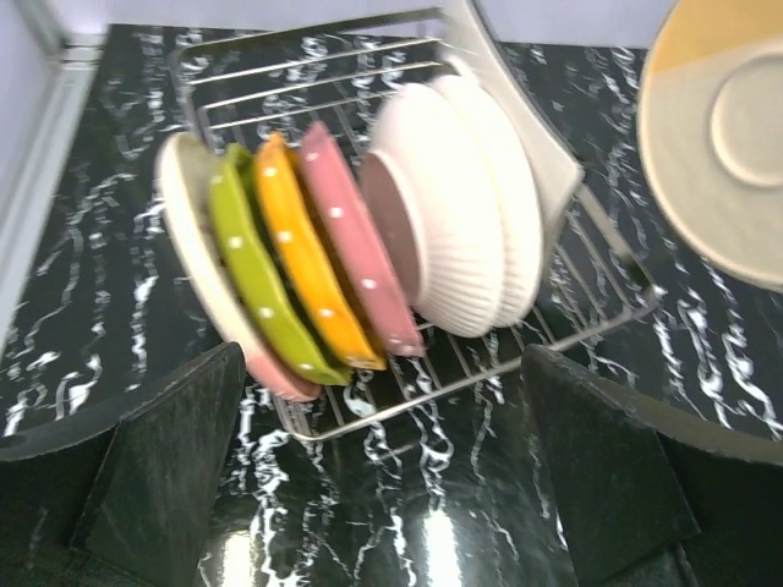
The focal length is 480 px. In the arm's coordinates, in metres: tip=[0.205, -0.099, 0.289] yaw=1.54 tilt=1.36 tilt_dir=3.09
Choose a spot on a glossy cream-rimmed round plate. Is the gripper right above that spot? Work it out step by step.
Glossy cream-rimmed round plate: pixel (711, 98)
Spot straight below the gripper: (359, 479)
Error right in the image ≈ 0.190 m
Error up in the image ≈ 0.181 m
Image right, in the arm's axes = (cos(yaw), sin(yaw)) = (cos(1.54), sin(1.54)) = (0.031, 1.000)
Image up, in the arm's axes = (-sin(yaw), cos(yaw)) = (-1.000, 0.031)
Move = error right · image right + error up · image up = 0.190 · (0.031, 1.000) + 0.181 · (-1.000, 0.031) = (-0.175, 0.196) m
Target = tip + move = (0.205, -0.099) + (-0.175, 0.196) = (0.030, 0.097) m
Distance to move = √((-0.175)² + 0.196²) = 0.263 m
Lined up (within 0.02 m)? 0.263 ≥ 0.02, so no
